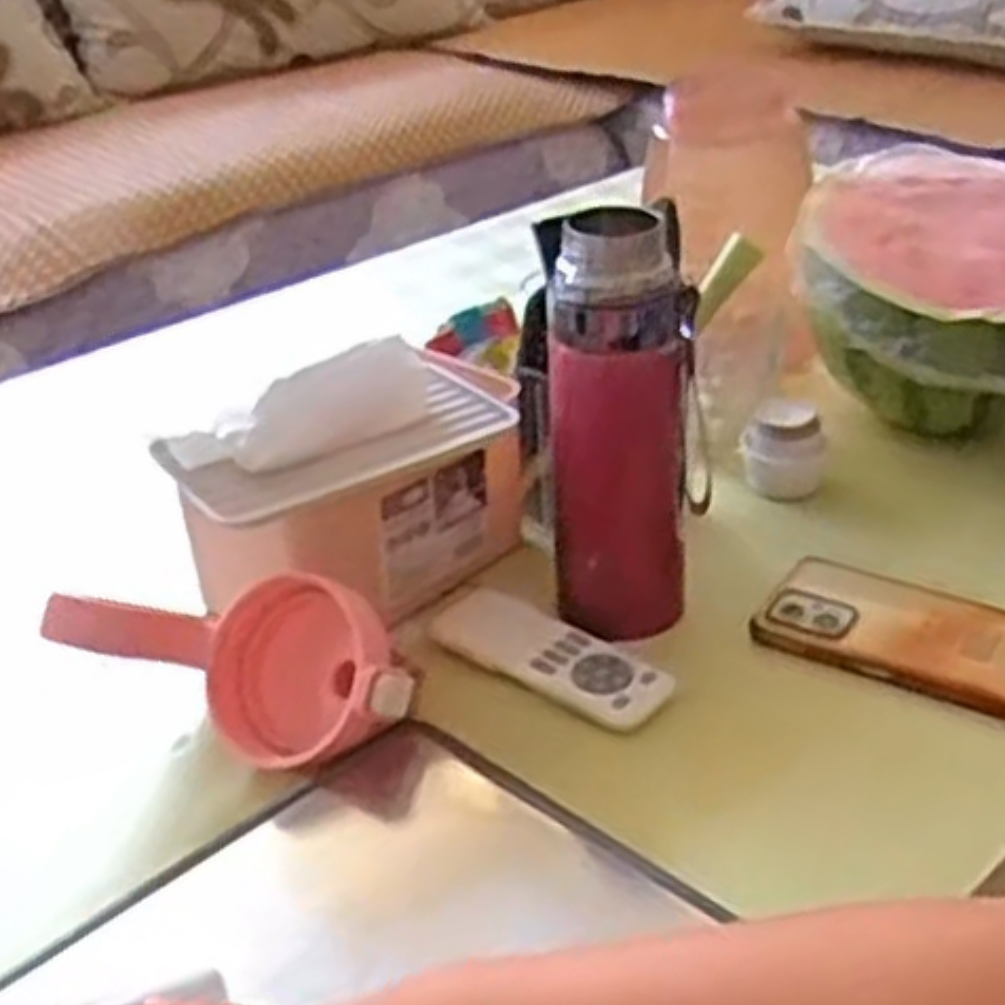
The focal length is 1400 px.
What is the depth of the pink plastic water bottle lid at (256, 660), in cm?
64.5
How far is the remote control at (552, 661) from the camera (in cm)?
70.5
